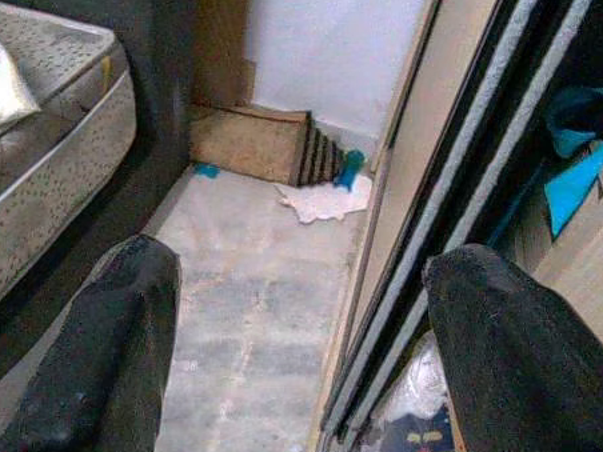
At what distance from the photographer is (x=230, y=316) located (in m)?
1.10

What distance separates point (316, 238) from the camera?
1311 mm

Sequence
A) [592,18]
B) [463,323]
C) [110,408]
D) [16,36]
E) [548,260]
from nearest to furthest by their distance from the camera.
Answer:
1. [110,408]
2. [463,323]
3. [592,18]
4. [548,260]
5. [16,36]

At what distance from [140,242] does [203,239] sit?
1169mm

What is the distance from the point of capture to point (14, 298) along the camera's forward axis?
811mm

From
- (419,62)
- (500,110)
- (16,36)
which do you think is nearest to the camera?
(500,110)

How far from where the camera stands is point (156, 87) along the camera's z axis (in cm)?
108.5

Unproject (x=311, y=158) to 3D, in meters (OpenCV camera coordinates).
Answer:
(0.023, -0.179, 1.458)

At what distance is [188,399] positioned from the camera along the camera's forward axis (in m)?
0.95

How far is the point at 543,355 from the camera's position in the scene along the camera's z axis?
6.9 centimetres

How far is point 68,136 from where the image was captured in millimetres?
850

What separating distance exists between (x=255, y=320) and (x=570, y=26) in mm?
819

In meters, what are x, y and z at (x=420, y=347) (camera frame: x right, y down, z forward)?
(0.145, 0.149, 0.672)

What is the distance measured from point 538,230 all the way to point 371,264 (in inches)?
13.70

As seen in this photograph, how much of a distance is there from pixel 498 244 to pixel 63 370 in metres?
0.78

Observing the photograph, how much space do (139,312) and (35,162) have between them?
81.8cm

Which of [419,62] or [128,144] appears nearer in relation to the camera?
[128,144]

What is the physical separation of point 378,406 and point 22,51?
0.81 metres

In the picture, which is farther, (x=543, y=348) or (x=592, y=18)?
(x=592, y=18)

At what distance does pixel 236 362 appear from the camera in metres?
1.02

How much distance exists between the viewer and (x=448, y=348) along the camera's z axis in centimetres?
9.8

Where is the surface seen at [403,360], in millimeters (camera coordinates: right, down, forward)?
(130, 174, 705)
